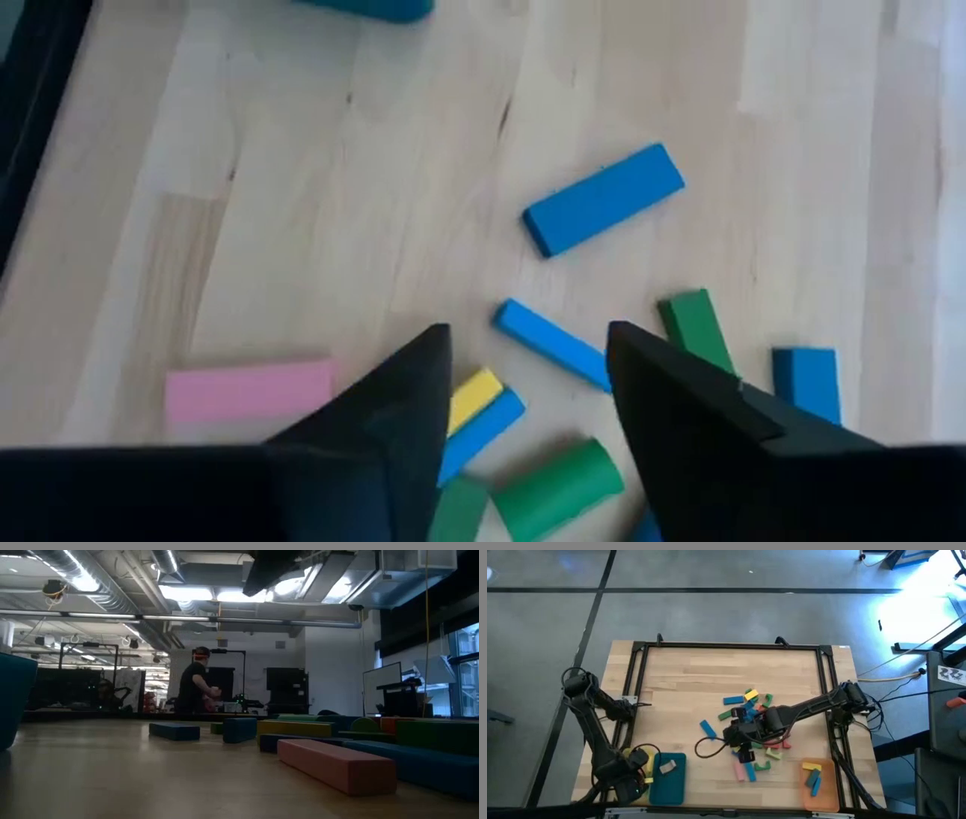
The z-distance from the camera to the thin blue bar near (551, 344) is 25 centimeters.
